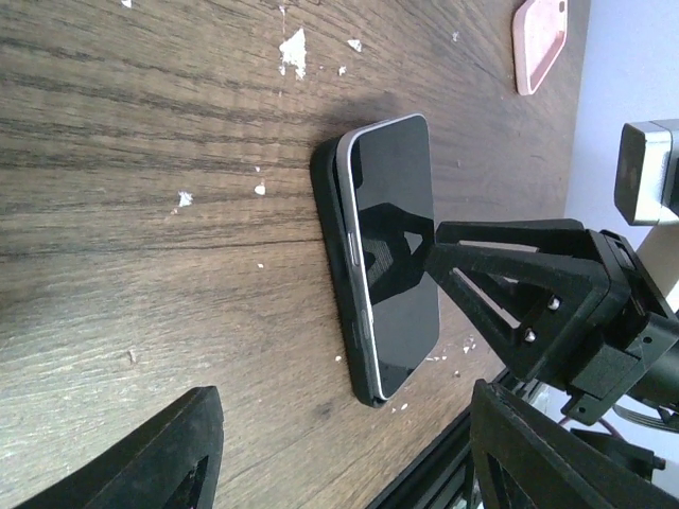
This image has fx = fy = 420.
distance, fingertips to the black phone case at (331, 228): 0.107 m
